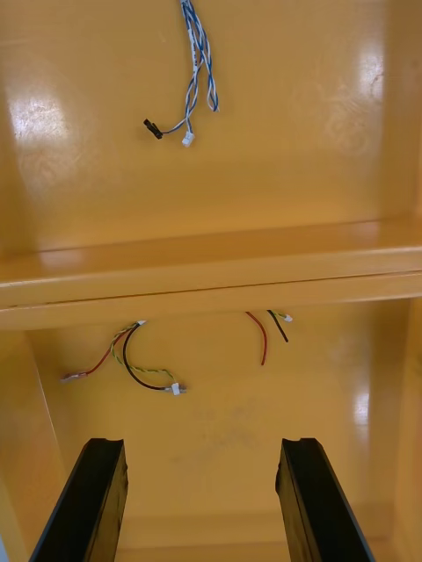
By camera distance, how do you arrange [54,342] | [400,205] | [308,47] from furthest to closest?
[54,342], [400,205], [308,47]

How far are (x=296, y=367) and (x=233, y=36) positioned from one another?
23.9 centimetres

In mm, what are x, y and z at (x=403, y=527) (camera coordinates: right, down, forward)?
(183, 227, 315)

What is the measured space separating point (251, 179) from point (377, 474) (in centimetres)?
28.6

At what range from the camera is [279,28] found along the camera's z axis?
213 mm

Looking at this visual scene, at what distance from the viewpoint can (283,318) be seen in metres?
0.268

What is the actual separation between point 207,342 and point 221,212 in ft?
0.334

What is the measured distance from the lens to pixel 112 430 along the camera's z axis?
30.0cm

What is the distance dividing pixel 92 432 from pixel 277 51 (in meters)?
0.323

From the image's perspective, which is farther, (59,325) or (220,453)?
(220,453)

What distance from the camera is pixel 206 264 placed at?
0.192 metres

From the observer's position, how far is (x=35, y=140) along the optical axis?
23.3 cm

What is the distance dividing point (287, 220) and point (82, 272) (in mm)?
143

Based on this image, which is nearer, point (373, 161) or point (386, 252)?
point (386, 252)

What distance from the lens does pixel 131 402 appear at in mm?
291

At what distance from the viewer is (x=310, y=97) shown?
22.4 cm

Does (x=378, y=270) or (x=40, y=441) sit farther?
(x=40, y=441)

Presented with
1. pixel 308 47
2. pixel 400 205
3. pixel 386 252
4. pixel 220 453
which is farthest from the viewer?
pixel 220 453

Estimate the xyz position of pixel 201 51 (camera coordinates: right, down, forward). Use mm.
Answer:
(-1, -143, 214)

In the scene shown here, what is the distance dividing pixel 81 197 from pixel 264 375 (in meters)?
0.196

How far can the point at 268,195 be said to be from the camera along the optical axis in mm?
242

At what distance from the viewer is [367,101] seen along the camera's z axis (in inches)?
8.84

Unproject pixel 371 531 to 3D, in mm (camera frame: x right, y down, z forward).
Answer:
(163, 243, 332)
